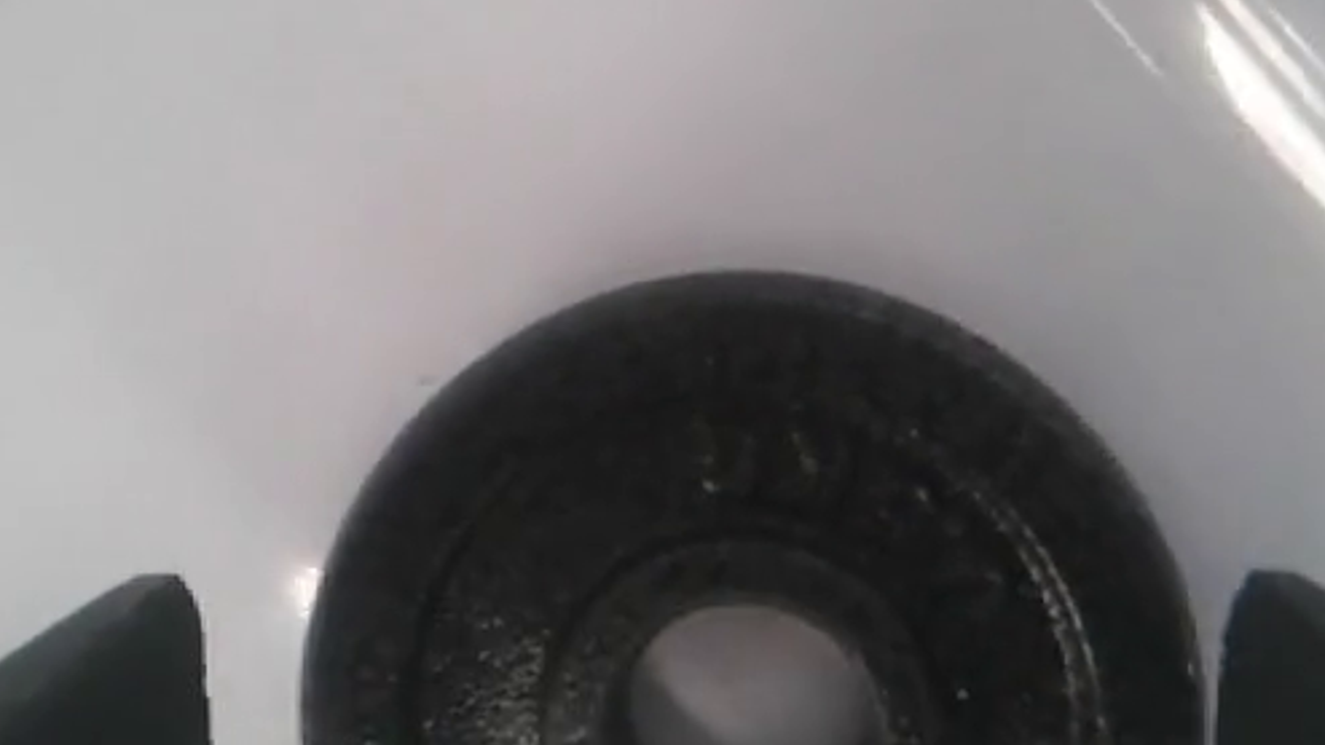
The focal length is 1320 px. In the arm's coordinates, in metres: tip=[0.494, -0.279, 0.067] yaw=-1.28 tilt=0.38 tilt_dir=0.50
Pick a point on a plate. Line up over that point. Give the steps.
Plate: pixel (757, 671)
Where the gripper would land: (732, 608)
Gap right in the picture ≈ 0.003 m
Gap up in the picture ≈ -0.007 m
Picture right, in the arm's axes = (cos(yaw), sin(yaw)) = (cos(-1.28), sin(-1.28)) = (0.287, -0.958)
Picture up, in the arm's axes = (-sin(yaw), cos(yaw)) = (0.958, 0.287)
Move = gap right · picture right + gap up · picture up = 0.003 · (0.287, -0.958) + (-0.007) · (0.958, 0.287) = (-0.006, -0.005) m
Target = tip + move = (0.494, -0.279) + (-0.006, -0.005) = (0.488, -0.284) m
Length of the move = √((-0.006)² + (-0.005)²) = 0.008 m
Lined up before the move (within 0.02 m)? 0.008 < 0.02, so yes
